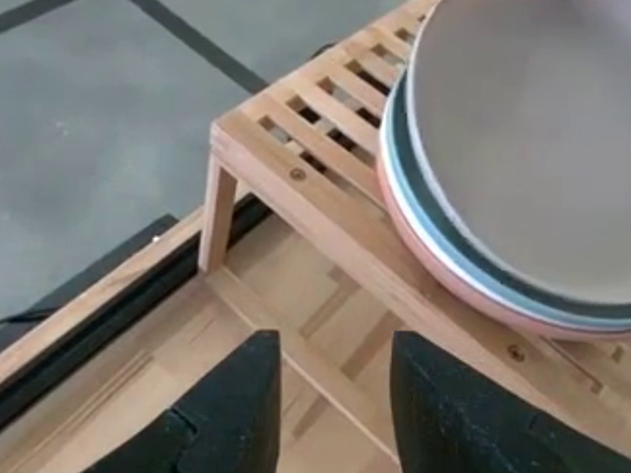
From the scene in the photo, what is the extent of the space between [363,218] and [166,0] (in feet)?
6.26

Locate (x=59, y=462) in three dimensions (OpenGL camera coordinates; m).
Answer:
(-0.162, -0.142, -0.385)

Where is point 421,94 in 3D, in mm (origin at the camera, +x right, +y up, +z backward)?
(51, 68, -308)

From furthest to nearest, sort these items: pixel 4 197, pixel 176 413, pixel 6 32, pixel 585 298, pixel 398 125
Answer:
1. pixel 6 32
2. pixel 4 197
3. pixel 398 125
4. pixel 585 298
5. pixel 176 413

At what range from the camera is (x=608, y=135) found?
0.34 m

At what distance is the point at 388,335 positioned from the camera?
1.602 ft

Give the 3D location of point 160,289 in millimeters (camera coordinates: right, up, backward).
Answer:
(-114, -39, -458)

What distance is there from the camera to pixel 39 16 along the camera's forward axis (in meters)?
1.86

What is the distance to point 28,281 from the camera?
4.483 ft

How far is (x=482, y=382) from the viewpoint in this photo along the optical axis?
0.09 m

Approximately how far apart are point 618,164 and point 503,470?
314mm

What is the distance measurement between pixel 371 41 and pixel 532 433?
1.232ft

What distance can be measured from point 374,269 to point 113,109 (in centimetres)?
154.5

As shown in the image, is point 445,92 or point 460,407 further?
point 445,92

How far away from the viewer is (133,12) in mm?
1952

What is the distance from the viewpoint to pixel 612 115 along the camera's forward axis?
0.35 metres

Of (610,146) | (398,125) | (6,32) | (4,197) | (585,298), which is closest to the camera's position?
(585,298)

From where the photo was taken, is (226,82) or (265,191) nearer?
(265,191)

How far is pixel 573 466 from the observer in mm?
63

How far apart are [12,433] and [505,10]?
1.262 feet

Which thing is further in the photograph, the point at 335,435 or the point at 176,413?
the point at 335,435

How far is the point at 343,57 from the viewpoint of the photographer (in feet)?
1.31

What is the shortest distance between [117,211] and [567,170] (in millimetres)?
1341
